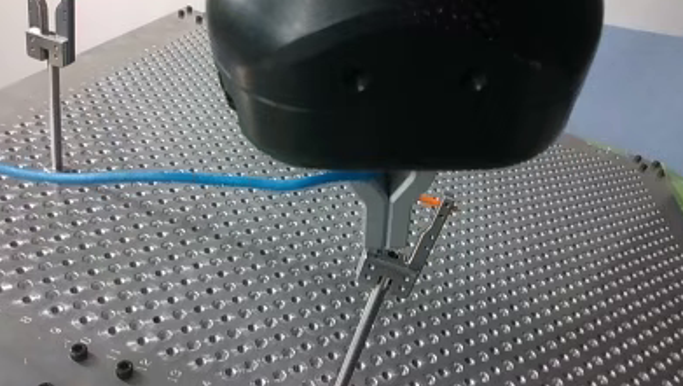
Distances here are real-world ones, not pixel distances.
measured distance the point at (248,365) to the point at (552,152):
0.603 metres
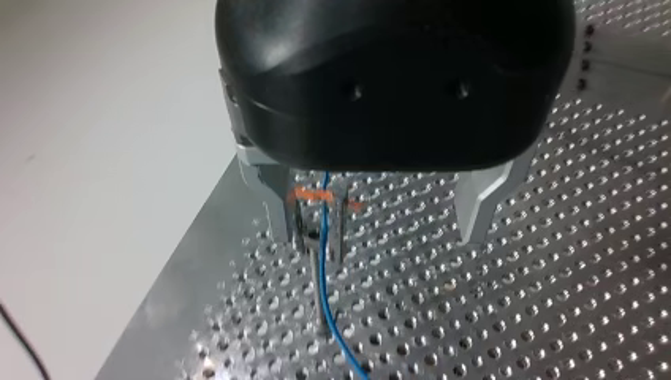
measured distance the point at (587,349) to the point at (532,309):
0.044 metres
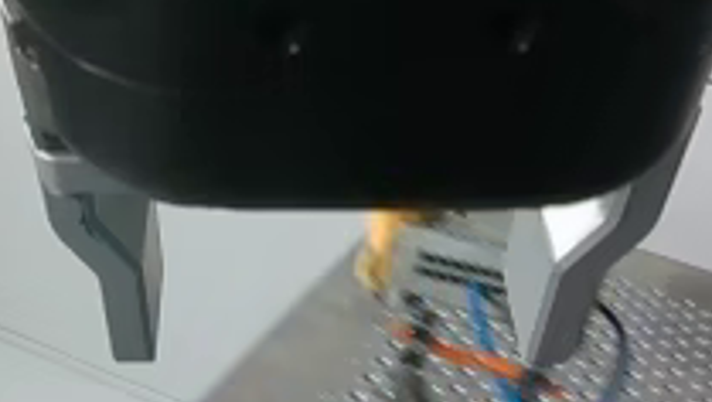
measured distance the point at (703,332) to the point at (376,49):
0.620 metres
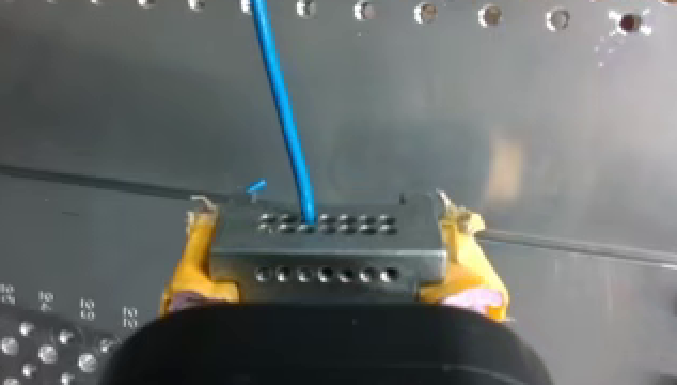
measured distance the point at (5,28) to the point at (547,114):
0.204 metres
